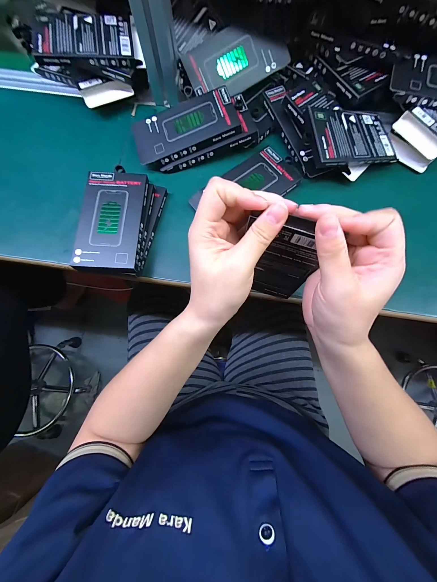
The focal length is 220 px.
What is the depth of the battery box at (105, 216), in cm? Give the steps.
Opposite edges: (118, 172), (102, 269)
Actual size ≈ 12.5 cm
Size in pixels = √((118 - 102)² + (269 - 172)²) = 98 px
Distance = focal length · actual size / size in pixels = 220 · 12.5 / 98 = 28.1 cm
